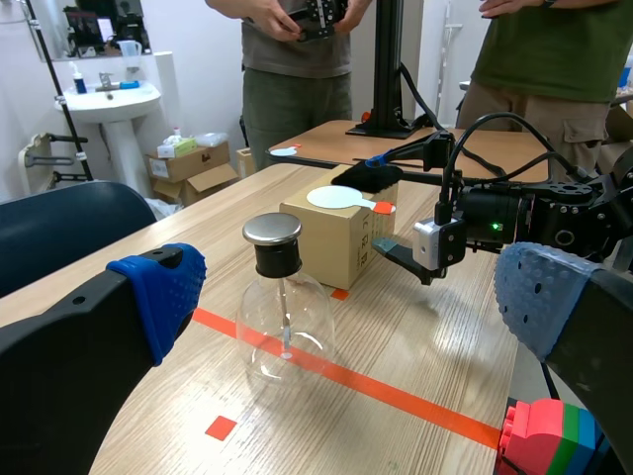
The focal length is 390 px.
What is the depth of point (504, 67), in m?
1.053
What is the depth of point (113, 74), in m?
2.294
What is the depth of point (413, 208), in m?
0.702
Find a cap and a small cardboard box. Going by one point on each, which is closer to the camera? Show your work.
Cap: at (273, 233), depth ≈ 30.7 cm
Small cardboard box: at (188, 192), depth ≈ 231.0 cm
Depths: 30.7 < 231.0
Closer: cap
